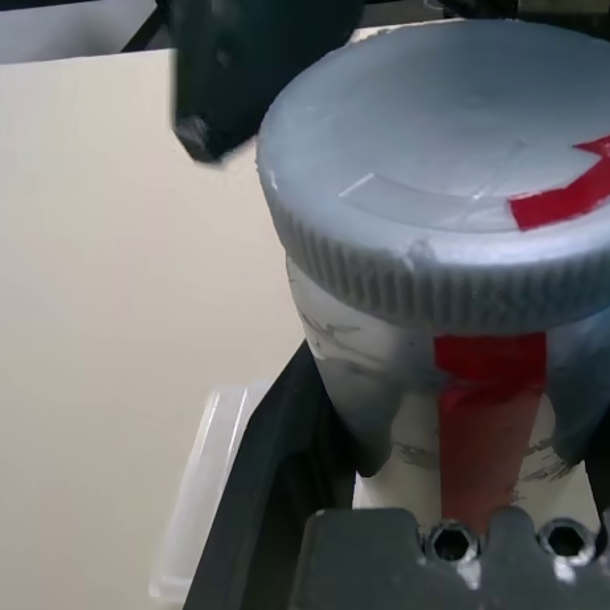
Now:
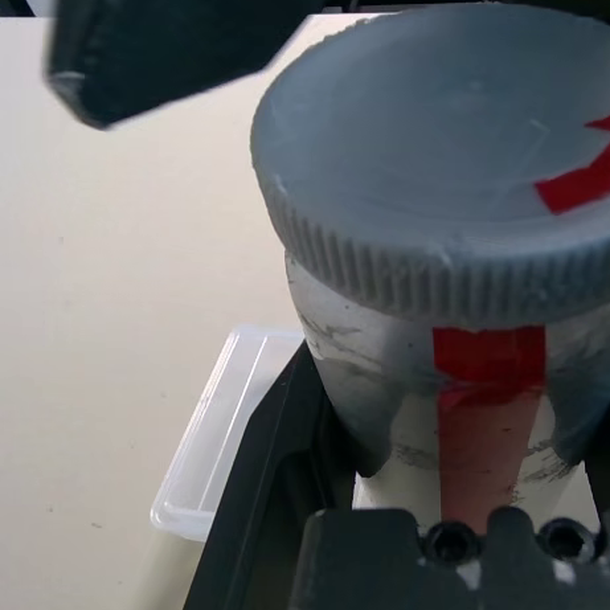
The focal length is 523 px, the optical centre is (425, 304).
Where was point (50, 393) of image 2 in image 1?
[38, 469]
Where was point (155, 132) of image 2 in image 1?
[113, 182]
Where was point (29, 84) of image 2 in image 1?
out of view
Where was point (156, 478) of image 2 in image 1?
[154, 542]
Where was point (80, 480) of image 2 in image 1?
[77, 555]
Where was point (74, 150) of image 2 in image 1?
[33, 209]
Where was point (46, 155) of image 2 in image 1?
[5, 218]
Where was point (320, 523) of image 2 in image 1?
on the gripper
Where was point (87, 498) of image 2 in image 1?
[87, 572]
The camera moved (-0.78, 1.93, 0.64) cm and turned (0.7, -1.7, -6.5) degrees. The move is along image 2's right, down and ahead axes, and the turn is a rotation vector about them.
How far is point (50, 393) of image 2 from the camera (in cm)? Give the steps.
Same point in image 1: (38, 469)
Lens distortion: too large to triangulate
Estimated depth ≈ 26.1 cm
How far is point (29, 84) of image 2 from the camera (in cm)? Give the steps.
Same point in image 1: out of view, so can't triangulate
Estimated depth ≈ 49.7 cm
